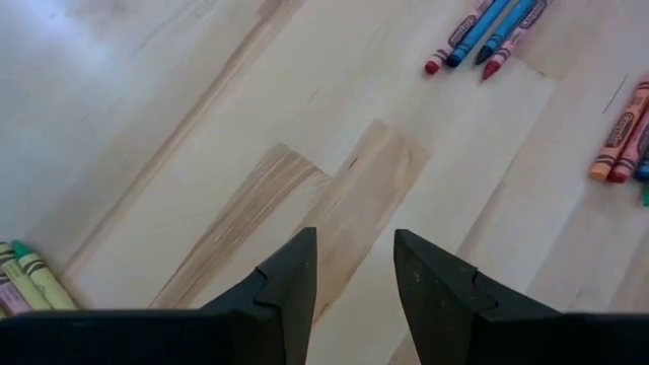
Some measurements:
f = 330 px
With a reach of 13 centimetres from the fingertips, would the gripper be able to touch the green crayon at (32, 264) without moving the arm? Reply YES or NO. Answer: NO.
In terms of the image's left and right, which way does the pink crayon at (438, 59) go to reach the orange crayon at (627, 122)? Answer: Right.
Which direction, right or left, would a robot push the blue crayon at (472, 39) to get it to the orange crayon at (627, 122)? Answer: Right.
